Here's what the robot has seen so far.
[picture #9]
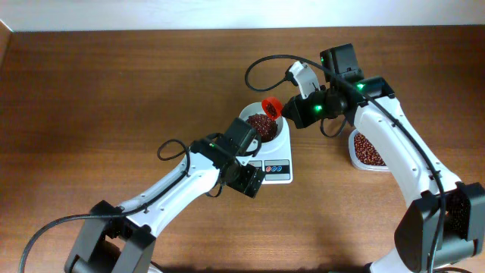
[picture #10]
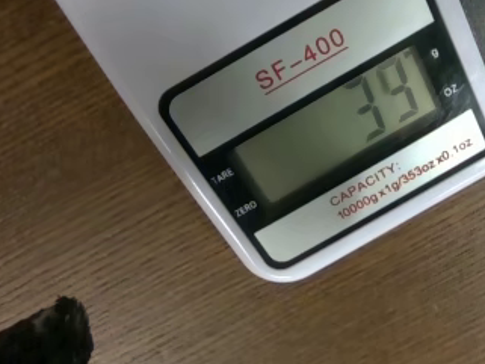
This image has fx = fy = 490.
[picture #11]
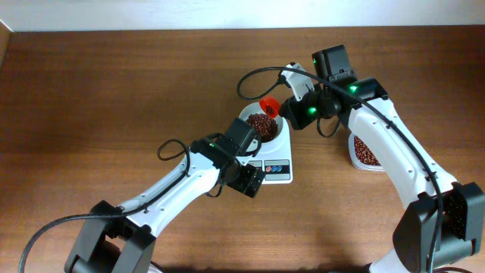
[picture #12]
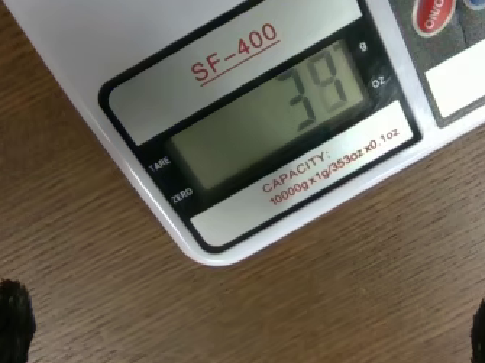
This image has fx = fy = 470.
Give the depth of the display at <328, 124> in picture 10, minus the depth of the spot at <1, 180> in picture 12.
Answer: -2.1 cm
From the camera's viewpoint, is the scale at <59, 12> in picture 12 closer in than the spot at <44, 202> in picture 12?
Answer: Yes
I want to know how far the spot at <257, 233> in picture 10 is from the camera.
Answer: 12.9 cm
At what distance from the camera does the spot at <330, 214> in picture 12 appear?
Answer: 15.1 cm
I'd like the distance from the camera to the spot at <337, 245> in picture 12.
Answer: 15.4 cm
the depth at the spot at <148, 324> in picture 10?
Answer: 15.8 cm
